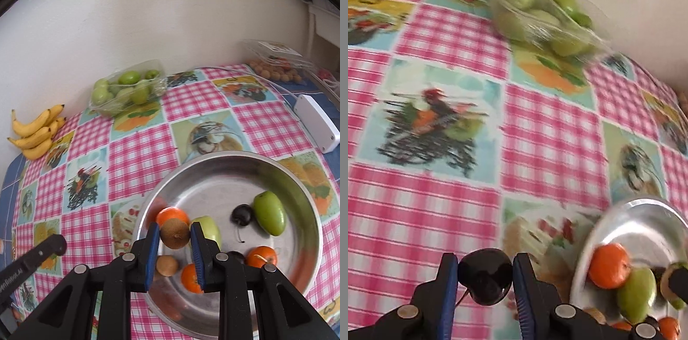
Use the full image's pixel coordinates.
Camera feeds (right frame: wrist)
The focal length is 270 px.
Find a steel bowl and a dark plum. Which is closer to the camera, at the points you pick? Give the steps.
Steel bowl: pixel (654, 218), depth ≈ 25.3 cm
Dark plum: pixel (485, 281), depth ≈ 11.6 cm
Comparison: 11.6 < 25.3
Closer to the camera: dark plum
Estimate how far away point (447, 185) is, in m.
0.211
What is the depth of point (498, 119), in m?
0.249
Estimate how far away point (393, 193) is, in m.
0.195
